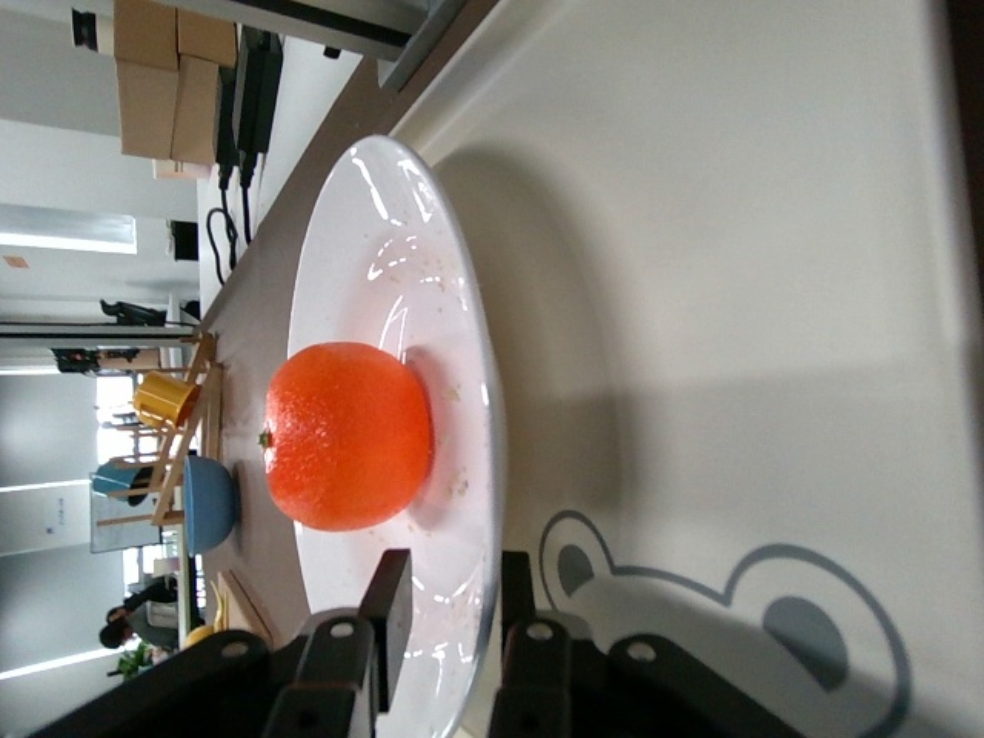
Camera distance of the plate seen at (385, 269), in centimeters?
Approximately 25.4 centimeters.
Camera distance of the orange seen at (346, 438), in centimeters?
Approximately 21.0 centimeters.
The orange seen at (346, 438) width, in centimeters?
About 6.3 centimeters.
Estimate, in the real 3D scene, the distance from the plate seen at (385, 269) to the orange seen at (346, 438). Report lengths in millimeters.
Around 81 millimeters.
